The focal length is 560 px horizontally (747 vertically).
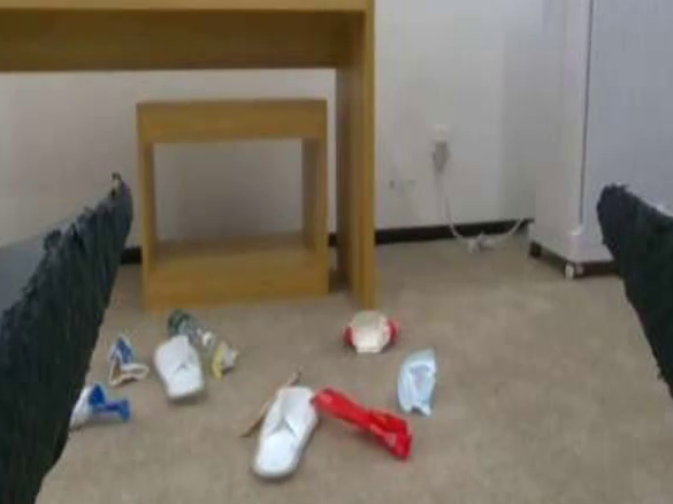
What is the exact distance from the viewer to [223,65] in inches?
71.21

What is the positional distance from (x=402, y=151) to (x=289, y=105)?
75.4 cm

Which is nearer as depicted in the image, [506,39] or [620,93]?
[620,93]

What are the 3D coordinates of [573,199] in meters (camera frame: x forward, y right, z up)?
(1.925, 0.814, 0.139)

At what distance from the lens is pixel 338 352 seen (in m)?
1.449

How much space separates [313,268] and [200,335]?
1.500ft

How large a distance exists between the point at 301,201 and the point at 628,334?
112.8 cm

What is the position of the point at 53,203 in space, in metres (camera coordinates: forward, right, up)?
(2.007, -1.061, 0.139)

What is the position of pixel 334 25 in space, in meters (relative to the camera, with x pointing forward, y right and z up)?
(1.860, -0.012, 0.585)

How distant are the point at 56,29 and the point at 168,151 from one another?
53.8 cm

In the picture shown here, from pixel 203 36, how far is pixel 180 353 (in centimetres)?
84.6

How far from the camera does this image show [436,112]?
2324 mm

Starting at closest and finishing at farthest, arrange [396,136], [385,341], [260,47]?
[385,341]
[260,47]
[396,136]

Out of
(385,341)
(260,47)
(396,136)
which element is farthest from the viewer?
(396,136)

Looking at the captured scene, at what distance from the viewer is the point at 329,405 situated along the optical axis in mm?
1134

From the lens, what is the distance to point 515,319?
164.1cm

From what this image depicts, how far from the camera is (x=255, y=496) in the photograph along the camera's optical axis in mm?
963

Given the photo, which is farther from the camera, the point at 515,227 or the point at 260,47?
the point at 515,227

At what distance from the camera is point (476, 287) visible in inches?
74.54

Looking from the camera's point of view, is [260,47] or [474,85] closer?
[260,47]

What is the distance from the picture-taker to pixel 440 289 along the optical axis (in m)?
1.868

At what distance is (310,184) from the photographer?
1905 millimetres

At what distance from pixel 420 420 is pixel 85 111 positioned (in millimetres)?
1529
